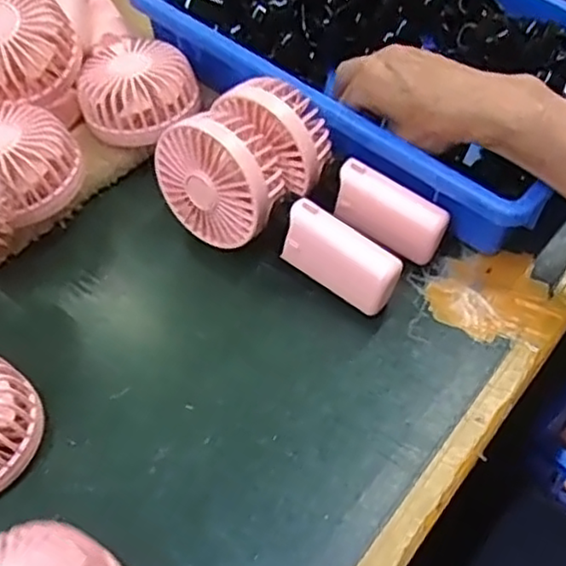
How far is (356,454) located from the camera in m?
0.391

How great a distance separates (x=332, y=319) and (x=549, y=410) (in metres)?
0.461

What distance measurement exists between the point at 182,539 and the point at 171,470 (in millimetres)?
41

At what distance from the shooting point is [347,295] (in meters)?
0.450

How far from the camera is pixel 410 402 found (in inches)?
16.25

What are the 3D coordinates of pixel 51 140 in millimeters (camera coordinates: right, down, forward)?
(-154, -94, 489)

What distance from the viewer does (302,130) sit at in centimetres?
46.6

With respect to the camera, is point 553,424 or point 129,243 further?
point 553,424

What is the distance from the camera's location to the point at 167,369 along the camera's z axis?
1.432 ft

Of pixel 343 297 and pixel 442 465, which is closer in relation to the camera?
pixel 442 465

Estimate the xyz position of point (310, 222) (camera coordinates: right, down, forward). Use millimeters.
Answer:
(19, -38, 442)

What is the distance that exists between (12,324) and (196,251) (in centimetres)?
12.9

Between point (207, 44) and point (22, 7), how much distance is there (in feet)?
0.412

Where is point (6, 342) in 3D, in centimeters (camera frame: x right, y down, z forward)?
(-17.4, 3.9, 45.2)

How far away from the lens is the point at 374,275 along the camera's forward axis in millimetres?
428

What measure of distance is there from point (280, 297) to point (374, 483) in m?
0.152

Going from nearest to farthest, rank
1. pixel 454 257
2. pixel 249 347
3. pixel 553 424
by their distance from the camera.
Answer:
pixel 249 347 → pixel 454 257 → pixel 553 424

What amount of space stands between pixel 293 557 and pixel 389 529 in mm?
55

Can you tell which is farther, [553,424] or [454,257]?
[553,424]

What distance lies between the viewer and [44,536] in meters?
0.324

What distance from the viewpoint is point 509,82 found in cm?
42.7

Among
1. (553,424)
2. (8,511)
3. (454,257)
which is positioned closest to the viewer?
(8,511)

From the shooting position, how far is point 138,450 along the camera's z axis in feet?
1.319
